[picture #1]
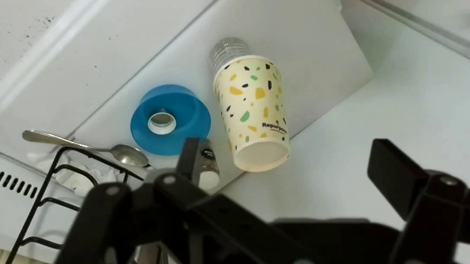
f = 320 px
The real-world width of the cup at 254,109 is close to 0.069 m.
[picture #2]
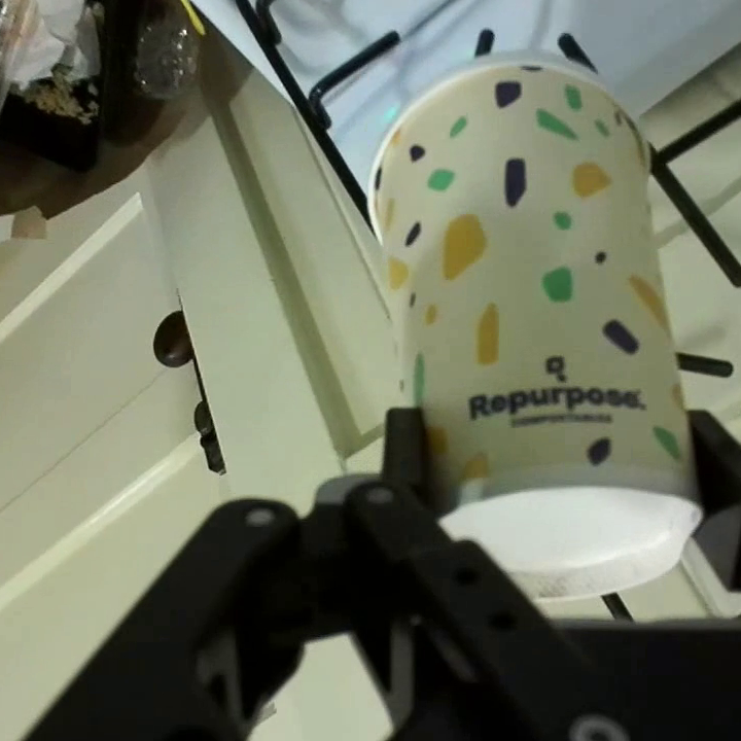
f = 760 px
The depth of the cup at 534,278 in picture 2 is 0.160 m.
